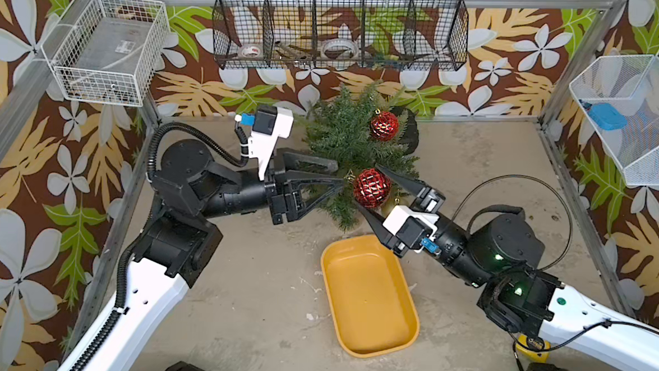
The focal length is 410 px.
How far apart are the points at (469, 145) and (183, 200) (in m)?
0.91
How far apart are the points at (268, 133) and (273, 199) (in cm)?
8.3
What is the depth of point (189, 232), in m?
0.51
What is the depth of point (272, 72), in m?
1.15
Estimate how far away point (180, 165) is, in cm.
46.7
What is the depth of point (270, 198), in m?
0.51
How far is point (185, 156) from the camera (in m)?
0.47
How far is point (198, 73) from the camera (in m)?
1.15
